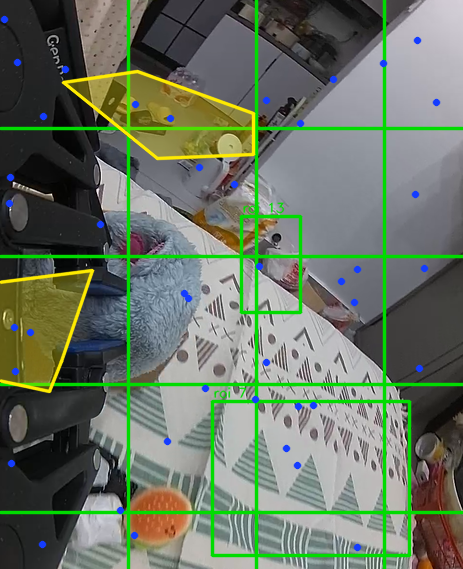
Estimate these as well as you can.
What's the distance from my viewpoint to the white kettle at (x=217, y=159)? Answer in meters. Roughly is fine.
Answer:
1.47 meters.
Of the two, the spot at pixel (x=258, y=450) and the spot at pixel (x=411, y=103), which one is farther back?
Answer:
The spot at pixel (x=411, y=103).
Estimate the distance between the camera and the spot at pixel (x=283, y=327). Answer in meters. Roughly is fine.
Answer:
0.57 meters.
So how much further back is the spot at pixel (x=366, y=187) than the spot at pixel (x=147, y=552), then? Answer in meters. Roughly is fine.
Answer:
1.13 meters.
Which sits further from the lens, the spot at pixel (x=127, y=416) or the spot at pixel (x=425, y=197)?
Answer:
The spot at pixel (x=425, y=197).
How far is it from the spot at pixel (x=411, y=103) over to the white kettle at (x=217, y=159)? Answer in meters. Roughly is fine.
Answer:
0.83 meters.
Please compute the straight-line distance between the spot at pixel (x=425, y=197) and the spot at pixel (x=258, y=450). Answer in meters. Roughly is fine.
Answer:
1.34 meters.
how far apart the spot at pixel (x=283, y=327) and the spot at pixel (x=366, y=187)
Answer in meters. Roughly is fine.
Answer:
1.03 meters.
